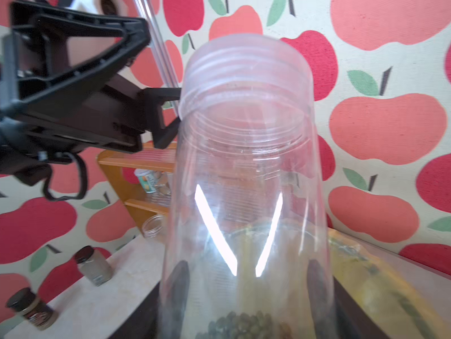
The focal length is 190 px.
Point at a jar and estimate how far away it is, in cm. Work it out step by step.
Position in the image: (94, 267)
Edges: (81, 249), (104, 282)
Size in pixels = sqrt((104 - 81)**2 + (282 - 249)**2) = 40 px
Physical size ~ 11.0 cm
Depth = focal length * physical size / size in pixels = 190 * 11.0 / 40 = 52.2 cm
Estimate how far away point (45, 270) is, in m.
0.558
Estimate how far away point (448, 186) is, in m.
0.351
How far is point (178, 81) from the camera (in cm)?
70.2
